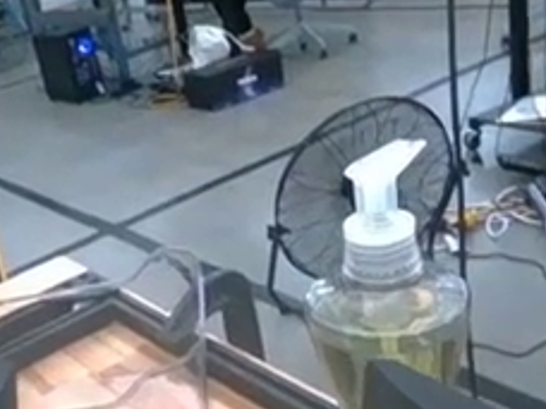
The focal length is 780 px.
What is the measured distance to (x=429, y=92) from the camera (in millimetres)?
4111

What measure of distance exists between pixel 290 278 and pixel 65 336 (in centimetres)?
174.1

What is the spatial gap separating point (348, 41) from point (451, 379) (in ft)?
16.999

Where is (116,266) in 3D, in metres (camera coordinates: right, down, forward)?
(-0.579, 0.228, 2.800)

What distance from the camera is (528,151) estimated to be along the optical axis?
294.3cm

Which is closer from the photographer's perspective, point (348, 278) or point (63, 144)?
point (348, 278)

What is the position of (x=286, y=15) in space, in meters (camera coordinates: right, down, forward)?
(0.060, -1.346, 5.792)

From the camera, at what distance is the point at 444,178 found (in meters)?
2.294

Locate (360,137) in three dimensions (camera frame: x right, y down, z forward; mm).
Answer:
(219, -175, 2176)

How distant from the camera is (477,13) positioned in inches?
207.81

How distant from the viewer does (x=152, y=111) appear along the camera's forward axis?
15.444ft

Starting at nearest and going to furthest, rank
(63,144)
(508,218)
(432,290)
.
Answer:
1. (432,290)
2. (508,218)
3. (63,144)

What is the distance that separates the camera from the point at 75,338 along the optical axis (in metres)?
0.691

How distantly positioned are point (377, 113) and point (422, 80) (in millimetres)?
2213

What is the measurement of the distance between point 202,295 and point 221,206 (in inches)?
99.78

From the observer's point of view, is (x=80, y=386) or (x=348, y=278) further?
(x=80, y=386)

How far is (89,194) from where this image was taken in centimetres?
354.3

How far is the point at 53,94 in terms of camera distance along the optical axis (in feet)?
17.559

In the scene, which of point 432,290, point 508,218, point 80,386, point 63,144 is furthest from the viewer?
point 63,144

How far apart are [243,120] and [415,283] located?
12.814 feet

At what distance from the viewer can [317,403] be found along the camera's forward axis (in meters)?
0.548

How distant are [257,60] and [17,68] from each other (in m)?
2.779
